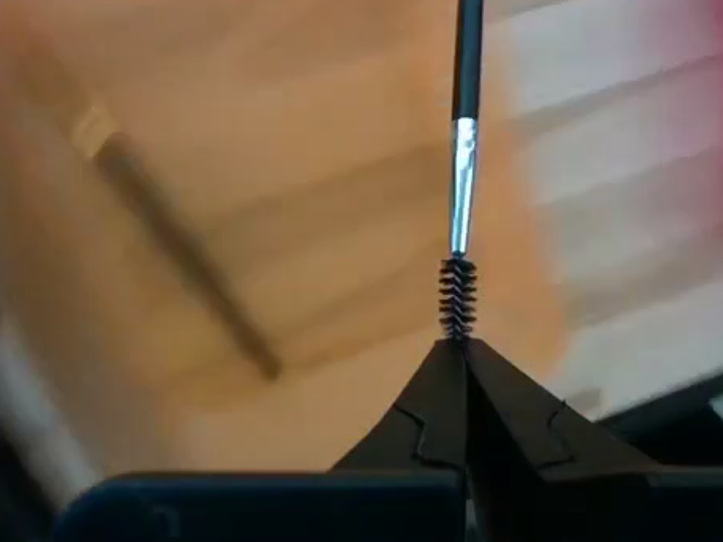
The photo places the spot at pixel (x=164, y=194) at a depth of 9.2 inches.
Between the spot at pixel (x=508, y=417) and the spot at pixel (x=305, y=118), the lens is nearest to the spot at pixel (x=508, y=417).
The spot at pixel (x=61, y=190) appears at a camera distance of 9.0 inches.
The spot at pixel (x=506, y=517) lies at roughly 2.8 inches from the camera.
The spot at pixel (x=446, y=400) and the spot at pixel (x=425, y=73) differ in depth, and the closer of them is the spot at pixel (x=446, y=400).
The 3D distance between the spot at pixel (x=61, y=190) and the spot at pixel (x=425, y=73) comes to 6.5 inches.
